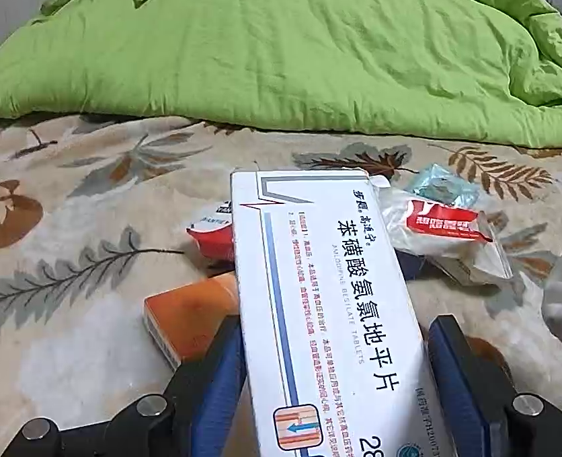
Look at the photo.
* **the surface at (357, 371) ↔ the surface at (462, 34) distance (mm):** 699
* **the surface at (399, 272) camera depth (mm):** 126
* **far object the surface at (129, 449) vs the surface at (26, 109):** surface at (26, 109)
